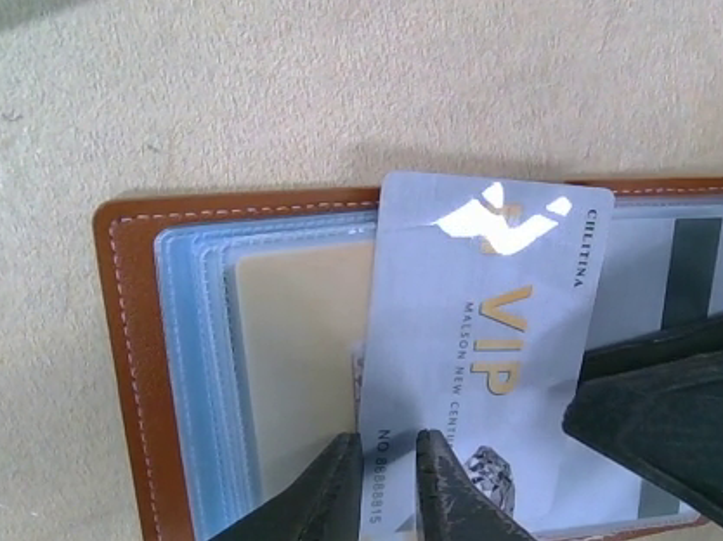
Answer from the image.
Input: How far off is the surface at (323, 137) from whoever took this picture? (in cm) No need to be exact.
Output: Around 14 centimetres.
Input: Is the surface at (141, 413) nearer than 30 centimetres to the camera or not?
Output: yes
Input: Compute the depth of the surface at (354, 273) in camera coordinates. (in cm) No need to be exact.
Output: Maybe 15 centimetres.
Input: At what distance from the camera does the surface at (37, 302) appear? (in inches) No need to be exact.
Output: Close to 6 inches.
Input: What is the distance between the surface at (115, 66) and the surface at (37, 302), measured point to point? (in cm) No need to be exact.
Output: About 5 centimetres, straight-line.
